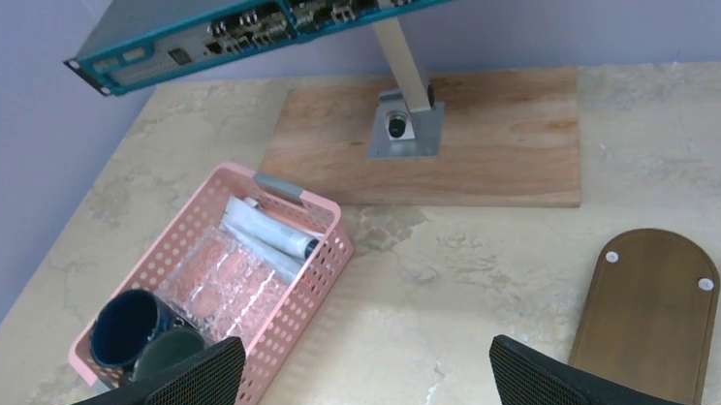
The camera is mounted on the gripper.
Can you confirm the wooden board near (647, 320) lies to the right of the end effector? Yes
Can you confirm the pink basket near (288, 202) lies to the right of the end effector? No
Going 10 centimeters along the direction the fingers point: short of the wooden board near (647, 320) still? Yes
